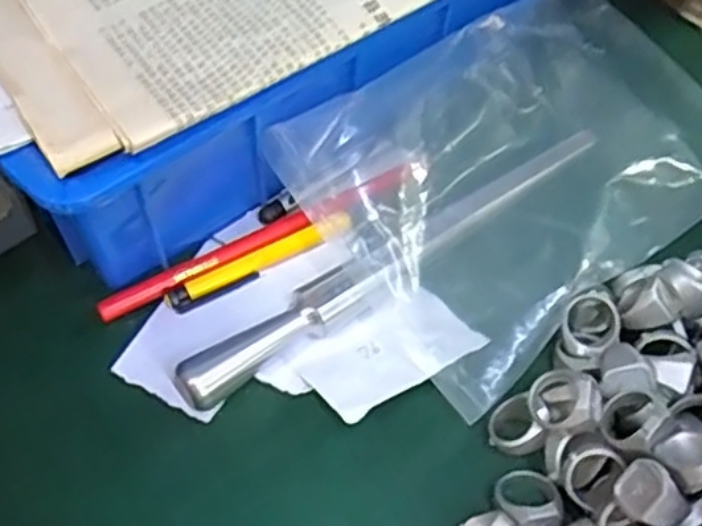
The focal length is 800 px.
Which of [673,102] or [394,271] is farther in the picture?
[673,102]

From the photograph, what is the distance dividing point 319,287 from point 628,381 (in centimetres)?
12.9

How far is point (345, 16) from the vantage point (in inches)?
11.72

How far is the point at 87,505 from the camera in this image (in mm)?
316

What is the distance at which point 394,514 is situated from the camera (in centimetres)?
30.8

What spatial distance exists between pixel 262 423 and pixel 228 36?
0.15m

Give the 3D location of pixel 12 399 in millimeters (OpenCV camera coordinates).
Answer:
(-140, 57, 333)

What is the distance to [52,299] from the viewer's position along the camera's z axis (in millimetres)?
350

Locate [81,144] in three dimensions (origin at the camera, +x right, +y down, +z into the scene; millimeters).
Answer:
(-91, -40, 272)

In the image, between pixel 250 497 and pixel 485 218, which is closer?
pixel 250 497

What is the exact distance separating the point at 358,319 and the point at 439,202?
0.07 m

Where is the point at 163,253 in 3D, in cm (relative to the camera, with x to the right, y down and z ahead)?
(-8.2, -0.4, 35.3)

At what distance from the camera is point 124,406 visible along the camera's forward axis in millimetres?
331

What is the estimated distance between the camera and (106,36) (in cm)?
30.1

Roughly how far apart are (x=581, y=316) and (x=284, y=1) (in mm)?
178

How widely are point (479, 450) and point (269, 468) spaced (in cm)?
8.4

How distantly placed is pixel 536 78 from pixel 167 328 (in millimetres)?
209

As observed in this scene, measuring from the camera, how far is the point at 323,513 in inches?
12.13

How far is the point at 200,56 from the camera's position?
294 millimetres

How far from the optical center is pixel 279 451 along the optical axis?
320mm

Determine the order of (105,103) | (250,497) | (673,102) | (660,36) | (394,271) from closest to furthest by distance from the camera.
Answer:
1. (105,103)
2. (250,497)
3. (394,271)
4. (673,102)
5. (660,36)

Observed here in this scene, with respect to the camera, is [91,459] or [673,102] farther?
[673,102]

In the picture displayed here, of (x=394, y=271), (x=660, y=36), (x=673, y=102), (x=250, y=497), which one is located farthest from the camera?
(x=660, y=36)
